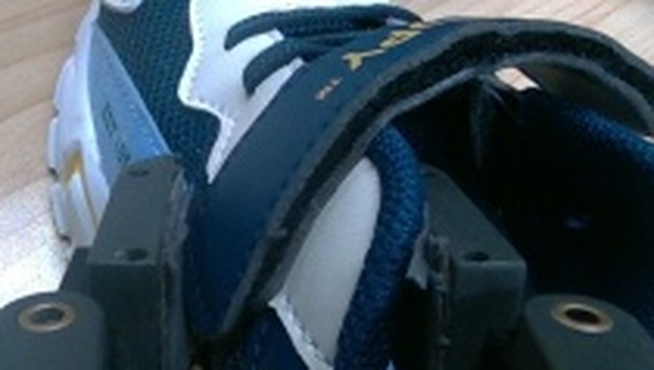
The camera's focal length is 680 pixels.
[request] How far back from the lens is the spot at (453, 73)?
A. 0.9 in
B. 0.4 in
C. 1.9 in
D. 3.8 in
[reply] D
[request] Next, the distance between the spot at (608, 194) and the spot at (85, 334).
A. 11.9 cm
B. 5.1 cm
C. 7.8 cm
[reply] C
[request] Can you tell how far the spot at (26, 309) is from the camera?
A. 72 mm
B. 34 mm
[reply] A
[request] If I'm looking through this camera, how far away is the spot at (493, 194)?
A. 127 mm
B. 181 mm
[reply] A
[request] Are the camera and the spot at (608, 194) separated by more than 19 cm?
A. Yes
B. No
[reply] B
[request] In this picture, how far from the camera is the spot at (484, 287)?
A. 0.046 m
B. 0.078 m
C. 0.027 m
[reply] B
